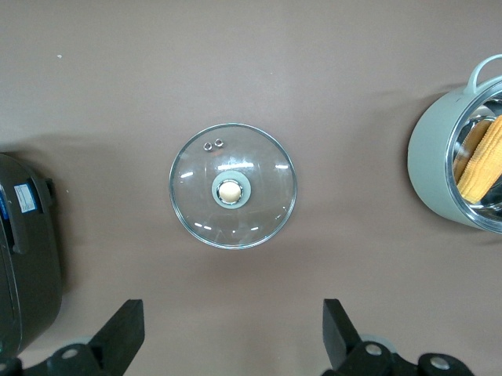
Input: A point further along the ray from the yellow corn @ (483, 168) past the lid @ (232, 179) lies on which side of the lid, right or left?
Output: left
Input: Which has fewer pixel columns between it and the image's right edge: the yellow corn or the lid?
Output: the yellow corn
